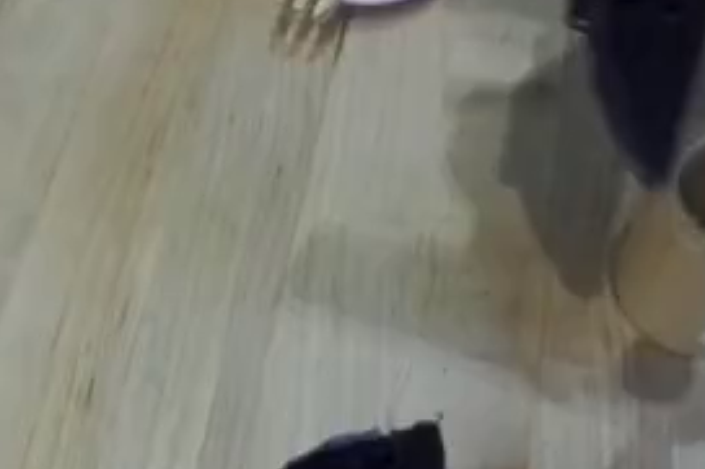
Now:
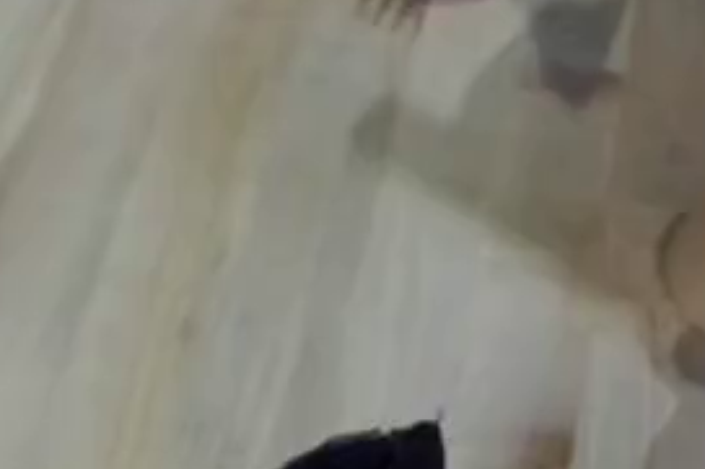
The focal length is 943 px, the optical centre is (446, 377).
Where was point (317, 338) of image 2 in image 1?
[233, 392]
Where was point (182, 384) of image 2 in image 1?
[83, 456]
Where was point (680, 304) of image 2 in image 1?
[631, 314]
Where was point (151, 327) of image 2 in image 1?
[48, 396]
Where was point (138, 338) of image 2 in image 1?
[33, 409]
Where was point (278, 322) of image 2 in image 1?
[189, 379]
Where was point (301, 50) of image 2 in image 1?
[208, 93]
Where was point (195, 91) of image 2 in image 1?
[94, 144]
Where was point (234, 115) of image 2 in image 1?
[137, 164]
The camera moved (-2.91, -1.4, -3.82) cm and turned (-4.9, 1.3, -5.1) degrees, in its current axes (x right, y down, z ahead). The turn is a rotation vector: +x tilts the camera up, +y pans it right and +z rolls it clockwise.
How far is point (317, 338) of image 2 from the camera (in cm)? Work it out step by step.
Match in image 1: (233, 392)
Lens distortion: small
Corrected for the turn = (233, 392) rotated by (4.9, -1.3, 5.1) degrees = (213, 291)
Parallax in x = 213 - 317 = -104 px
Pixels from centre = 213 - 446 = -233 px
Depth = (focal length · move right - pixels from centre · move ahead) / parallax = (943 · (-2.91) - (-233) · (-3.82)) / (-104) = (-2744.13 - 890.06) / (-104) = -3634.19 / (-104) = 34.9 cm
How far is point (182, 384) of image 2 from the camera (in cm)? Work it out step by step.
Match in image 1: (83, 456)
Lens distortion: small
Corrected for the turn = (83, 456) rotated by (4.9, -1.3, 5.1) degrees = (57, 342)
Parallax in x = 57 - 182 = -125 px
Pixels from centre = 57 - 446 = -389 px
Depth = (focal length · move right - pixels from centre · move ahead) / parallax = (943 · (-2.91) - (-389) · (-3.82)) / (-125) = (-2744.13 - 1485.98) / (-125) = -4230.11 / (-125) = 33.8 cm
